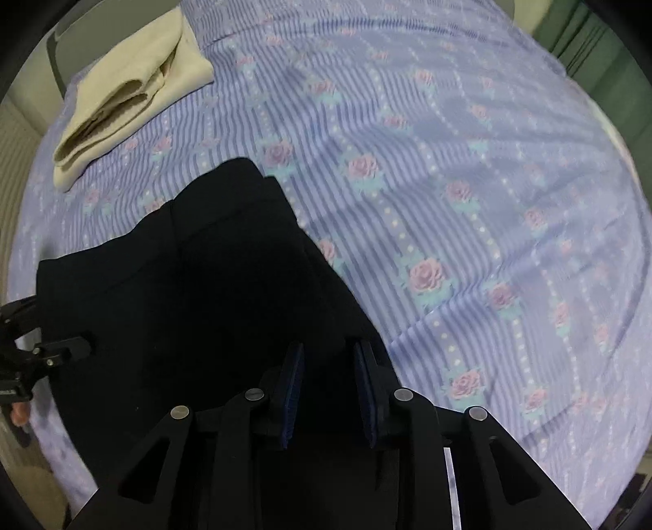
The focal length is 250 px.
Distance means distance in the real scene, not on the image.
**Any idea how far the spot at pixel (424, 187) is from the spot at pixel (415, 85)?**
0.13 m

**Where along the depth axis is the spot at pixel (424, 84), counting from the camera?**
0.18 m

**Between the spot at pixel (114, 323) and the spot at pixel (368, 272), what's the distance?**
0.19 m

**The spot at pixel (319, 333) nearer to the lens than the spot at pixel (424, 187)? True or false?**
true

**does the camera sit more than 0.09 m from the spot at pixel (415, 85)
True or false?**
true

**Please tell me the depth of the spot at pixel (143, 400) as seen from the camera.**
0.12 m

**Checking: how far is the spot at pixel (368, 272) from my camera right now?**
0.14 m

